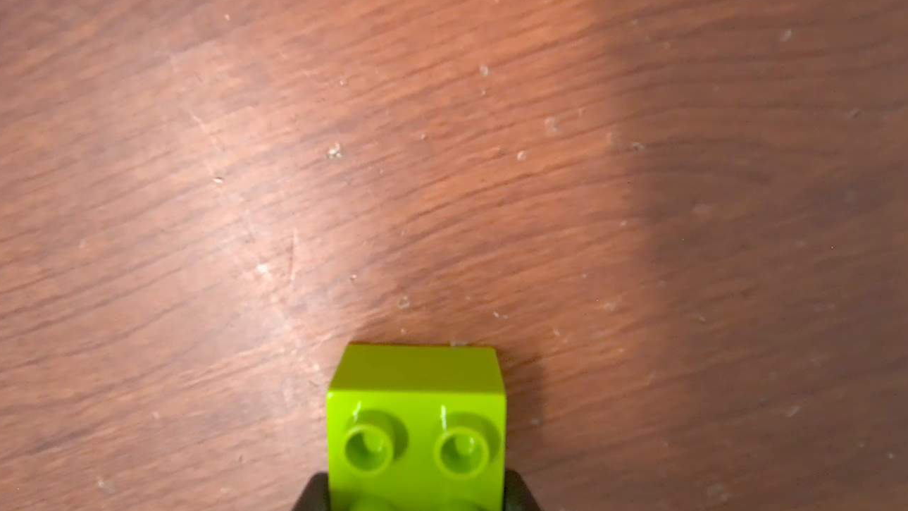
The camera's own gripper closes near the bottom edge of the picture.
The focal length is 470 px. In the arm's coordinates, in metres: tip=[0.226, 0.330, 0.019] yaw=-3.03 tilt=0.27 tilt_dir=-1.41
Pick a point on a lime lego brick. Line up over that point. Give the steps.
Lime lego brick: pixel (415, 402)
Spot straight below the gripper: (421, 500)
Error right in the image ≈ -0.001 m
Error up in the image ≈ 0.024 m
Image right, in the arm's axes = (cos(yaw), sin(yaw)) = (cos(-3.03), sin(-3.03)) = (-0.994, -0.111)
Image up, in the arm's axes = (-sin(yaw), cos(yaw)) = (0.111, -0.994)
Move = error right * image right + error up * image up = -0.001 * (-0.994, -0.111) + 0.024 * (0.111, -0.994) = (0.004, -0.024) m
Target = tip + move = (0.226, 0.330) + (0.004, -0.024) = (0.230, 0.306) m
Distance to move = sqrt(0.004^2 + (-0.024)^2) = 0.024 m
Lined up to begin with (within 0.02 m)? 0.024 >= 0.02, so no
